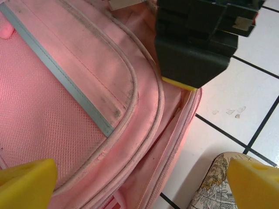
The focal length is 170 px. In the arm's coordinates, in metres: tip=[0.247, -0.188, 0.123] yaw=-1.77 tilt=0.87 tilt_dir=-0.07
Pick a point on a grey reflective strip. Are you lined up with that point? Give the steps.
Grey reflective strip: pixel (65, 76)
Where the gripper would land if it went straight down: (148, 170)
Offset right in the image ≈ -0.078 m
Offset up in the image ≈ 0.086 m
Image right, in the arm's axes = (cos(yaw), sin(yaw)) = (cos(-1.77), sin(-1.77)) = (-0.198, -0.980)
Image up, in the arm's axes = (-sin(yaw), cos(yaw)) = (0.980, -0.198)
Move = offset right · image right + offset up · image up = -0.078 · (-0.198, -0.980) + 0.086 · (0.980, -0.198) = (0.100, 0.059) m
Target = tip + move = (0.247, -0.188) + (0.100, 0.059) = (0.347, -0.129) m
Distance to move = √(0.100² + 0.059²) = 0.116 m
Lined up (within 0.02 m)? 0.116 ≥ 0.02, so no
